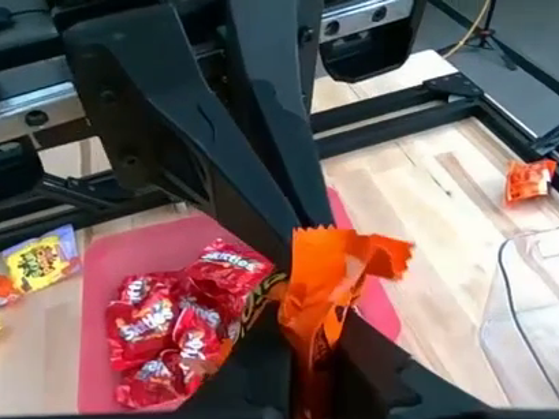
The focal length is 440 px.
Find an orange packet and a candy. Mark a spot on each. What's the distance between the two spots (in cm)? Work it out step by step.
Orange packet: pixel (528, 179), depth ≈ 48.5 cm
Candy: pixel (41, 259), depth ≈ 50.3 cm
Gap across the image ≈ 55.2 cm
Depth gap = 50.3 - 48.5 = 1.8 cm
Distance = √(gap across the image² + depth gap²) = √(55.2² + 1.8²) = 55.2 cm
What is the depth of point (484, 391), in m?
0.372
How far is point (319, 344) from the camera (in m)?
0.083
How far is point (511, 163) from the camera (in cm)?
54.2
